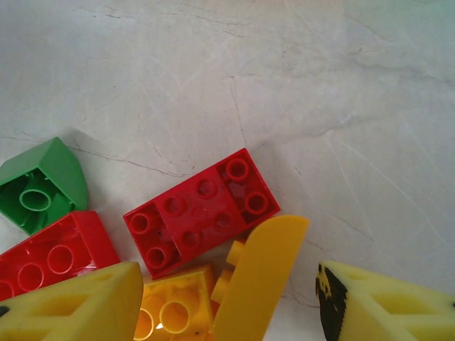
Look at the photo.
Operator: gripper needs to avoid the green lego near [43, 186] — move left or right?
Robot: Right
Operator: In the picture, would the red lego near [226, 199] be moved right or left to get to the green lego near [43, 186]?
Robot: Left
